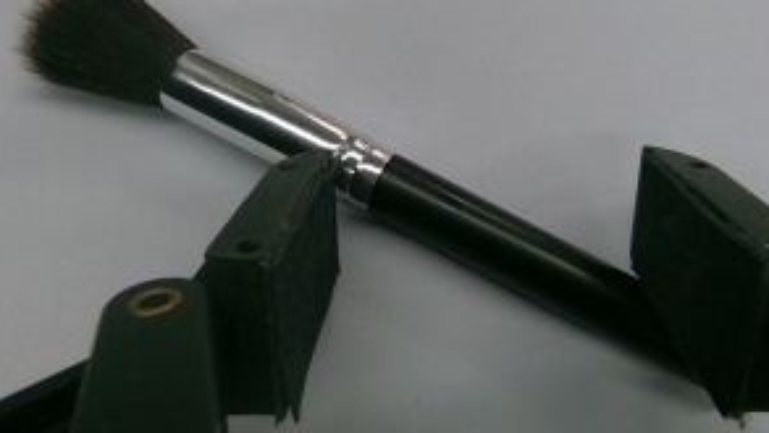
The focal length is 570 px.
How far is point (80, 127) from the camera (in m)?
0.114
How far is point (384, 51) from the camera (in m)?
0.127
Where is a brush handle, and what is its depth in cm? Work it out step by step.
Location: (531, 261)
Endpoints: (518, 293), (548, 235)
Size in pixels = √((548 − 518)² + (293 − 235)²) = 65 px
Real size ≈ 1.2 cm
Depth = focal length × real size ÷ size in pixels = 570 × 1.2 ÷ 65 = 10.5 cm
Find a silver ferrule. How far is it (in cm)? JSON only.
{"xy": [213, 95], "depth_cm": 10.8}
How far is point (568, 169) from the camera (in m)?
0.117
